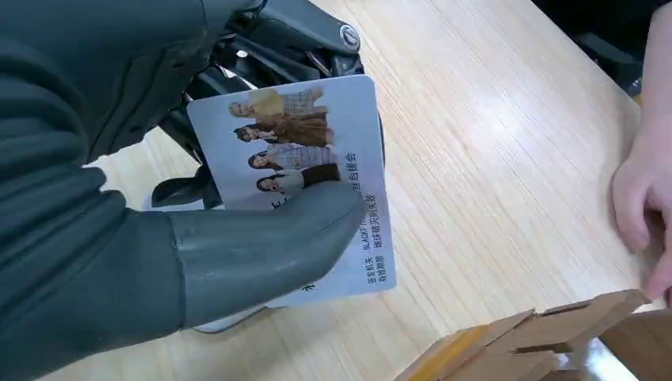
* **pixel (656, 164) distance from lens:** 326 mm
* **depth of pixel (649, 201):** 323 mm
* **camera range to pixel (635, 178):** 331 mm
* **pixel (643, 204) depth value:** 324 mm
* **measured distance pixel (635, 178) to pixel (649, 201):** 25 mm
